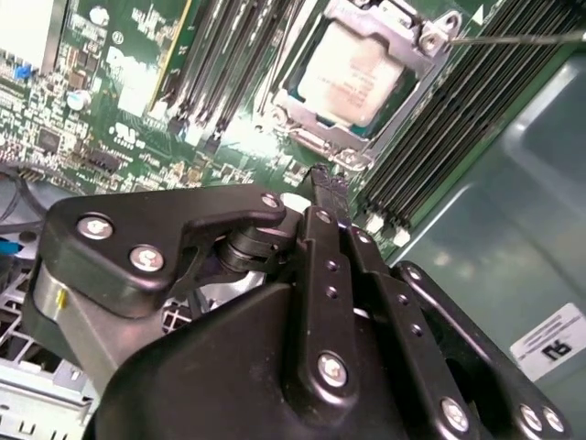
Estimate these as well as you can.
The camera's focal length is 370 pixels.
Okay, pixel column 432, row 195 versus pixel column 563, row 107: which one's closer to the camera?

Pixel column 563, row 107

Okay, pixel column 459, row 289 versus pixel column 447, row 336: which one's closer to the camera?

Pixel column 447, row 336

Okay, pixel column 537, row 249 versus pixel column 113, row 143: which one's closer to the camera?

Pixel column 537, row 249

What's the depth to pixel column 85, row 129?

~205 millimetres

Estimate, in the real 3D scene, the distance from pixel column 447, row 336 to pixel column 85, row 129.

~209 millimetres

